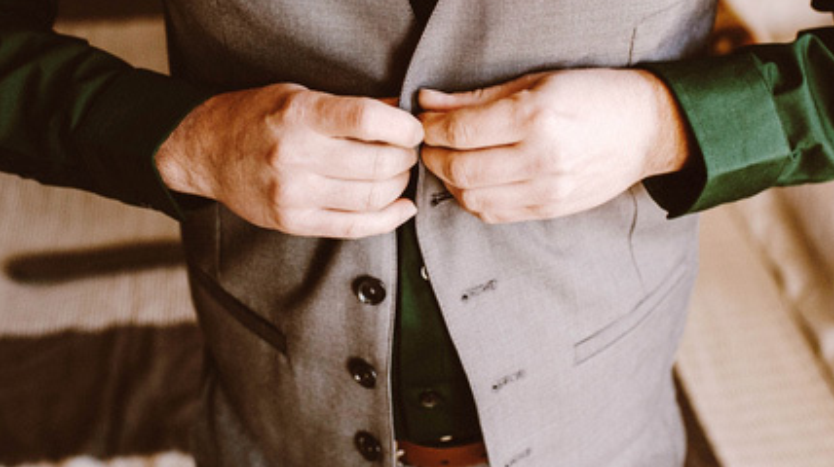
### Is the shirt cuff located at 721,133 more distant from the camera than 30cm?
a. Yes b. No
a

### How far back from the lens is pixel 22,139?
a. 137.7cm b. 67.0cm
b

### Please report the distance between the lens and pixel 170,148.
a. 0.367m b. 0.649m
b

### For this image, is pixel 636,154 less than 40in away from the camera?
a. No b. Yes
b

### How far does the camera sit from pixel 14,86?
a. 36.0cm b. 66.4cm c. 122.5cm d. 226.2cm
b

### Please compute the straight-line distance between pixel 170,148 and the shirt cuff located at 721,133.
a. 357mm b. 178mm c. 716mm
a

